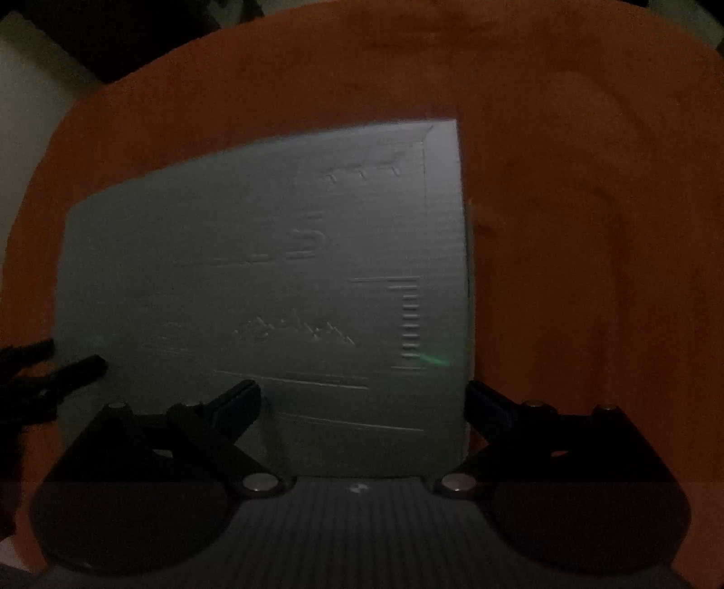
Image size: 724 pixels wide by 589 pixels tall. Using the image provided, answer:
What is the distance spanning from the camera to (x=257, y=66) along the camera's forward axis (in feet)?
1.26

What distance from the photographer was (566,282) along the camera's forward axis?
0.751ft

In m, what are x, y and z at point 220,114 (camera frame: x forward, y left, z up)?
(0.380, 0.208, 0.276)

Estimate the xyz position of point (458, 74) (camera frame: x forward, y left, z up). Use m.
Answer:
(0.287, -0.099, 0.255)

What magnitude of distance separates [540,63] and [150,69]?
832 mm

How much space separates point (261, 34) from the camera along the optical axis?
1.330 ft

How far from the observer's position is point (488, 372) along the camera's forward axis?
9.28 inches

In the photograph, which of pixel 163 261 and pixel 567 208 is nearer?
pixel 163 261

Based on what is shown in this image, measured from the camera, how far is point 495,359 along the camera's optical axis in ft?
0.78

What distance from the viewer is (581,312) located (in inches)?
8.74

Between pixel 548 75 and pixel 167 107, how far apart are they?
1.960 feet

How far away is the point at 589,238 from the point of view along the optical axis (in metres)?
0.23

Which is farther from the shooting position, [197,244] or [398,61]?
[398,61]

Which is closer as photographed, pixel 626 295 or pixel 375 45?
pixel 626 295

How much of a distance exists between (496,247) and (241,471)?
0.800ft

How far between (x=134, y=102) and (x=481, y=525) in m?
0.87

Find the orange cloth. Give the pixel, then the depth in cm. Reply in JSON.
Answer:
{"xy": [587, 226], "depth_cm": 22.9}

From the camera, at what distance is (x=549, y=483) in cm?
5.4
